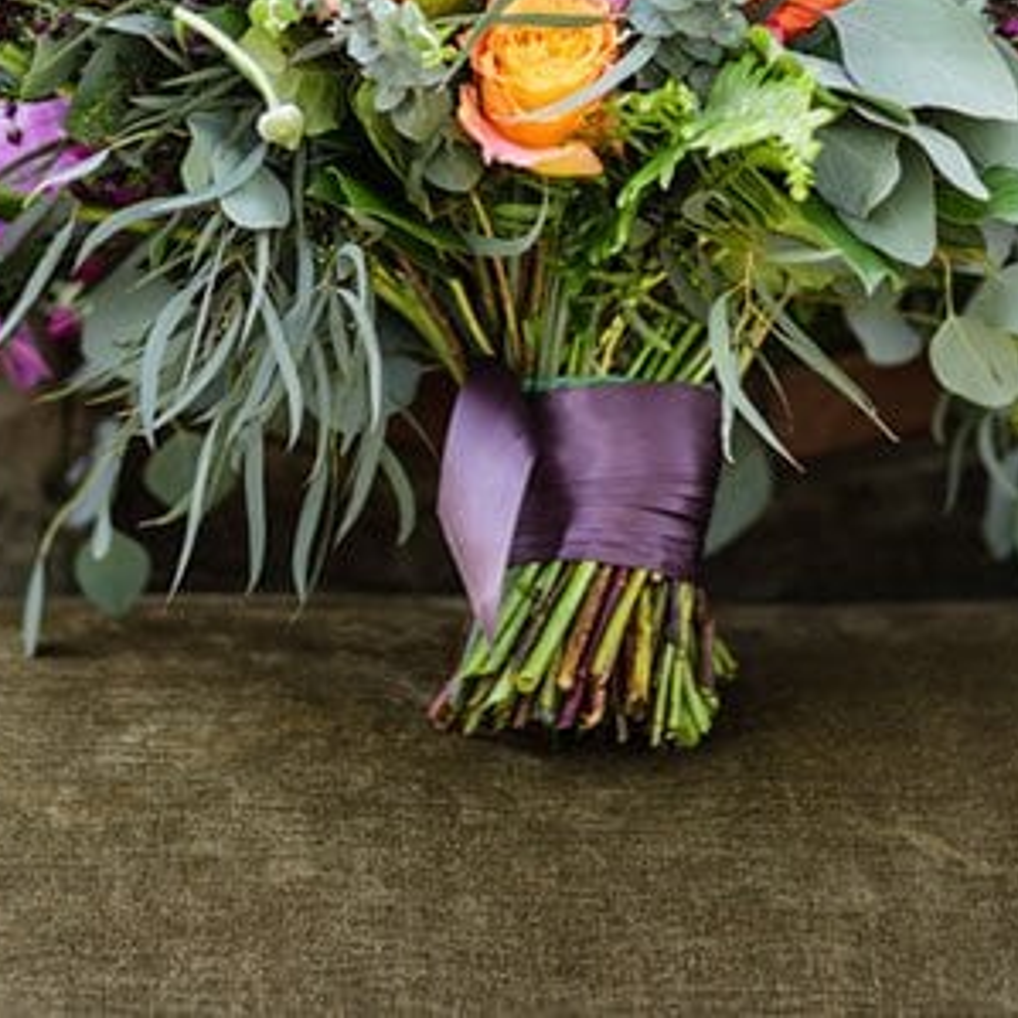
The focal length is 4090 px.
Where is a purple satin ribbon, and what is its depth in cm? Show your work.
Pixel: (577, 478)
Edge pixels: (437, 498), (716, 457)
Size in pixels = √((716 - 437)² + (498 - 457)²) = 282 px
Physical size ≈ 9.0 cm
Distance from the camera = focal length × physical size / size in pixels = 4090 × 9.0 / 282 = 130.5 cm
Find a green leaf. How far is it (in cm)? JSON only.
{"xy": [924, 52], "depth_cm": 124.7}
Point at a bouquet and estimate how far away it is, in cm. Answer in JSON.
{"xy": [611, 90], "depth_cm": 123.4}
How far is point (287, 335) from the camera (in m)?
1.26
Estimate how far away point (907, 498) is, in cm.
167.2
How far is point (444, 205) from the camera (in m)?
1.30
